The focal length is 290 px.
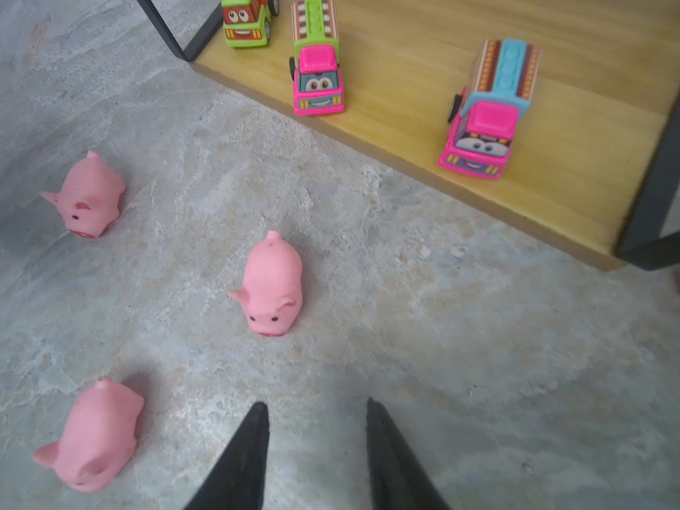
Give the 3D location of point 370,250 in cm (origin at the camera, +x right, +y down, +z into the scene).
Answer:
(1.6, -0.3, 16.2)

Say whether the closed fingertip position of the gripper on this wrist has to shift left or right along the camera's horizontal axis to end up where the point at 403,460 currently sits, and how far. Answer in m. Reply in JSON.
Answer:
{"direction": "right", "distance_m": 0.024}

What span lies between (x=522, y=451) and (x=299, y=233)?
0.470 ft

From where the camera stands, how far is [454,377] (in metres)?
0.141

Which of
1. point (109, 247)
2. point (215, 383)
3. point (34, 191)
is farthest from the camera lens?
point (34, 191)

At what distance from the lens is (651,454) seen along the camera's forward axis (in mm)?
128

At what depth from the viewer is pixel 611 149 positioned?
0.501ft

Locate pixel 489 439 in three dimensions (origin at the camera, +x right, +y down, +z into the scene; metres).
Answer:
(0.065, 0.077, 0.133)

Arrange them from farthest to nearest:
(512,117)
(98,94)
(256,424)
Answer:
(98,94), (512,117), (256,424)

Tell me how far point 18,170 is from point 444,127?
0.316 m

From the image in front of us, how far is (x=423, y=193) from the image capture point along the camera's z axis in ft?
0.551

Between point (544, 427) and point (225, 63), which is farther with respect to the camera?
point (225, 63)

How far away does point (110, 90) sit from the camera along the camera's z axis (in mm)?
218

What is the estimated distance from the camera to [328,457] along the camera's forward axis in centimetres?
13.6

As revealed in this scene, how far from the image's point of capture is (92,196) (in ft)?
0.542

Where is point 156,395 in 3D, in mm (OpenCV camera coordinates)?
(-102, 73, 150)

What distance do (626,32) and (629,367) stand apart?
0.165 meters

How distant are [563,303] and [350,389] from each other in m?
0.109

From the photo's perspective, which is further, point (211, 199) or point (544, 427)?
point (211, 199)

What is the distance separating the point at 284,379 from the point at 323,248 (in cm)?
6.9

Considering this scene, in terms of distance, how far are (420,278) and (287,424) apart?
9.7 cm

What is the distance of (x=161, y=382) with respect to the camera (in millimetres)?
152

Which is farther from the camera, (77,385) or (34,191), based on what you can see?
(34,191)

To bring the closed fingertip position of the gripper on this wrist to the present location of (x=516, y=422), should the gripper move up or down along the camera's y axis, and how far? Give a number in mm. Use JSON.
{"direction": "down", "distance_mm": 19}

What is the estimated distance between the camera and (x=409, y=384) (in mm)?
142

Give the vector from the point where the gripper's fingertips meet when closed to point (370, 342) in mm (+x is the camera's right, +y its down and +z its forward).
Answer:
(24, -8, 54)

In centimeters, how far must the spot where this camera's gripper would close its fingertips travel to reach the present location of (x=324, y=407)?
5.2
